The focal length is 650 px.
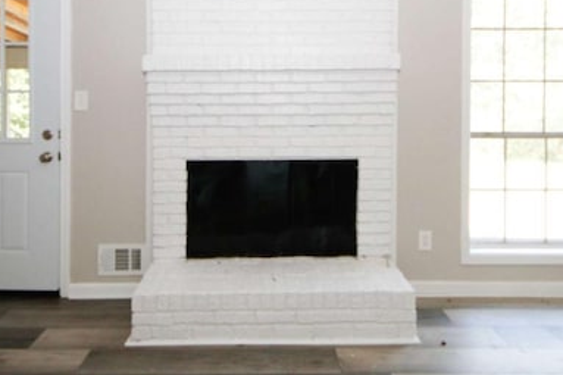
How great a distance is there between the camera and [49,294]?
430 centimetres

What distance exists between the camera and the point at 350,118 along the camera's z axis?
3.96m

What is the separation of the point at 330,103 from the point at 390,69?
0.42 m

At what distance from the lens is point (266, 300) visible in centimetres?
334

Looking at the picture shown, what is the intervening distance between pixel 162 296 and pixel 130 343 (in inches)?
10.6

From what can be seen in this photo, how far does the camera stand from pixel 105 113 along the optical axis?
414cm

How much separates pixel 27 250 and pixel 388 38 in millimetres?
2613

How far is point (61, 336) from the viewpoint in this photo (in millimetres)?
3508

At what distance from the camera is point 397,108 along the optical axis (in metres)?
3.96

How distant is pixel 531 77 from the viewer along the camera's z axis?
4052 mm

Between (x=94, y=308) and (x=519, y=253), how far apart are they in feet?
8.56

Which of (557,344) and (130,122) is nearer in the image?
(557,344)

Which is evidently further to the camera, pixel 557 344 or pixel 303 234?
pixel 303 234

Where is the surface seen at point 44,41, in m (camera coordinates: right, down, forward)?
(-1.45, -0.90, 4.16)

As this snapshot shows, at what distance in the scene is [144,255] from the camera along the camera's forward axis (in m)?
4.18

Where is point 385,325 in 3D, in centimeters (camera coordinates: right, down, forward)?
(53, 70, 329)

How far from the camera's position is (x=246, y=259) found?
400cm

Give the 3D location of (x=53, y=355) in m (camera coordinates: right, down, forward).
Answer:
(-1.06, 0.78, 3.22)

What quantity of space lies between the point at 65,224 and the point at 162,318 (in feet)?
3.99

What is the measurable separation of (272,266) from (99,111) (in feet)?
4.78
